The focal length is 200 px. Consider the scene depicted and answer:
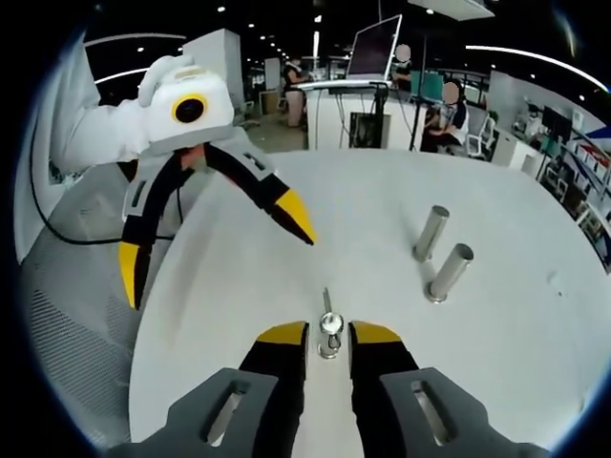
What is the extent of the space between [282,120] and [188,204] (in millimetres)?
4269

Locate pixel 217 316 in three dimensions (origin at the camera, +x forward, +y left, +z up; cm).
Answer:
(16.4, 9.6, -7.9)

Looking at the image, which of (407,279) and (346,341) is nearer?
(346,341)

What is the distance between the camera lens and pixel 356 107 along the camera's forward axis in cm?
161.1

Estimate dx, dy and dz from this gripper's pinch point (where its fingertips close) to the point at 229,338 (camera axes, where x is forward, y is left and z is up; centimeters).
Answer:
(2.4, 8.2, -3.1)

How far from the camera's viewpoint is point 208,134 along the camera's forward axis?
0.448 ft

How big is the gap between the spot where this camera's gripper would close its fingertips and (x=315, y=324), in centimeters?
4.1

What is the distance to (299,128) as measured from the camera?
3.270m

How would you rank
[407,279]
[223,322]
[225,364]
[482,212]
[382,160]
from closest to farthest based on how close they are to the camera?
[225,364], [223,322], [407,279], [482,212], [382,160]

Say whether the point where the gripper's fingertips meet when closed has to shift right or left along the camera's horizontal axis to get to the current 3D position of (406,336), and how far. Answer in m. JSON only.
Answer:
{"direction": "right", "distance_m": 0.073}

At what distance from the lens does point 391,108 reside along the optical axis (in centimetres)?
160.1

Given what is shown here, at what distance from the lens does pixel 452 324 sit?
14.7cm

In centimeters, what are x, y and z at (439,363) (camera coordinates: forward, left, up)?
(12.3, -10.5, -11.1)

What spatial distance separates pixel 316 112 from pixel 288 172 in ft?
5.546

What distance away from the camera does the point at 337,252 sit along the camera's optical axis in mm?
222

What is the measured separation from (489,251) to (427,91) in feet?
5.579

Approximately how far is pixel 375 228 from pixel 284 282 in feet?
0.435

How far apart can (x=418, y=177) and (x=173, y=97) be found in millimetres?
402

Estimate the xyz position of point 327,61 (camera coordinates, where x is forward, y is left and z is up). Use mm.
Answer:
(3308, -234, 3849)

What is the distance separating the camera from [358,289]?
18.6 centimetres

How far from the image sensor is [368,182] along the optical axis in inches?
13.26

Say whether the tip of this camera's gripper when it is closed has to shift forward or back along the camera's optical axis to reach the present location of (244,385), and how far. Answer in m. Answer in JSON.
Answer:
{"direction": "back", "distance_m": 0.076}

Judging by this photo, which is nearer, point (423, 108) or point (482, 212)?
point (482, 212)

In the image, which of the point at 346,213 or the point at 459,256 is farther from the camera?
the point at 346,213

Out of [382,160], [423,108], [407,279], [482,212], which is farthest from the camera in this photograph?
[423,108]

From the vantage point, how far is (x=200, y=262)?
213 mm

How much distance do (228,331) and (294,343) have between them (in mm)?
107
